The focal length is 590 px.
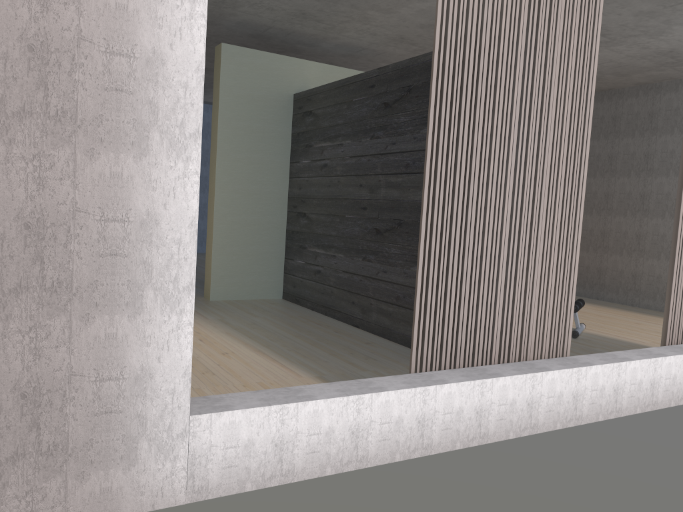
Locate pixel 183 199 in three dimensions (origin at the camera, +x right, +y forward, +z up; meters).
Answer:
(-0.51, 1.92, 0.18)

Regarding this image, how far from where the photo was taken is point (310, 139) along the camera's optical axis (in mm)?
5787

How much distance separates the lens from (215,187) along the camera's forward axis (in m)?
5.81

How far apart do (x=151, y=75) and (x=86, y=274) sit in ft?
2.11

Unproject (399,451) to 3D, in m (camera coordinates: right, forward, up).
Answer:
(0.24, 2.49, -0.82)

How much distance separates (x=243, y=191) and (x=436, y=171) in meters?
3.55

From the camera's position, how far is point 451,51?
2.68m

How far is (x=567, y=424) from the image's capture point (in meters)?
3.03

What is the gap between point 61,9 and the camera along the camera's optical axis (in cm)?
169

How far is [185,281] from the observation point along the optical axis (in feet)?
6.39

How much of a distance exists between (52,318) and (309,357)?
232cm

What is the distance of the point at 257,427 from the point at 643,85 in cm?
715

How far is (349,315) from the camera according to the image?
5115 mm

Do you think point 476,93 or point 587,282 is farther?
point 587,282

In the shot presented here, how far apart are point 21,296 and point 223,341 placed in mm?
2567

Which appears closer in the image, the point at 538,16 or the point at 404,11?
the point at 538,16

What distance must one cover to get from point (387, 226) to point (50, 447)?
10.5ft

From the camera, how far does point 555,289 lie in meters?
3.20

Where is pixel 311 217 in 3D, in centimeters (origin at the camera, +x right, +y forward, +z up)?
(-29, 574, 37)

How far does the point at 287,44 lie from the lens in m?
6.54

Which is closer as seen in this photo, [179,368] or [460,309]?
[179,368]

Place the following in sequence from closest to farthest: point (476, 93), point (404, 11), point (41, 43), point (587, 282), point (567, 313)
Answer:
1. point (41, 43)
2. point (476, 93)
3. point (567, 313)
4. point (404, 11)
5. point (587, 282)

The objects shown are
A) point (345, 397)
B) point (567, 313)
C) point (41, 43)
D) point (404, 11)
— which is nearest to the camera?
point (41, 43)
